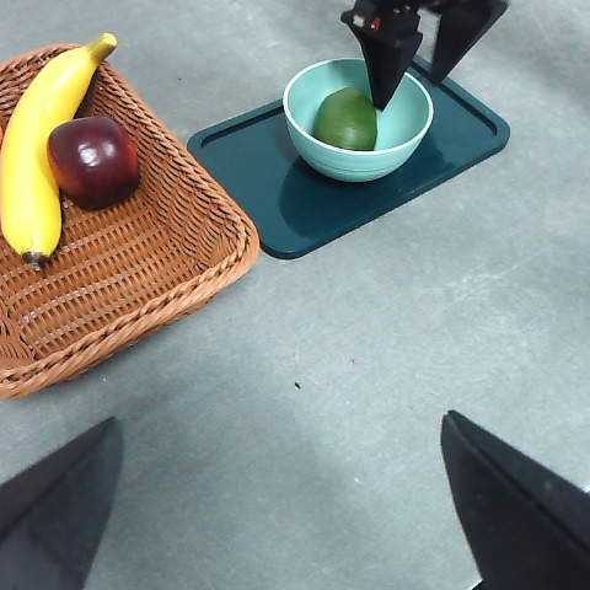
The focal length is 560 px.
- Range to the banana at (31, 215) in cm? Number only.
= 39.3
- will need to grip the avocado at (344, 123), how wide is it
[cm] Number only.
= 5.1
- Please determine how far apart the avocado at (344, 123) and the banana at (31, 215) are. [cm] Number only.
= 24.9
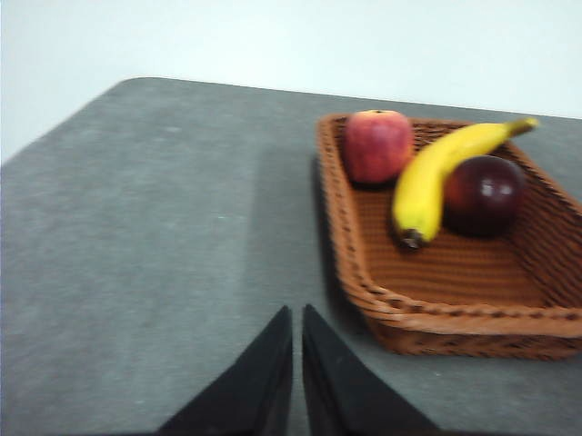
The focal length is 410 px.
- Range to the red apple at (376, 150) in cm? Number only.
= 37.4
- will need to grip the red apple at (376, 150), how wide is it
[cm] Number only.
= 6.6
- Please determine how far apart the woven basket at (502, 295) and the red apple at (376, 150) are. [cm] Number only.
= 15.9
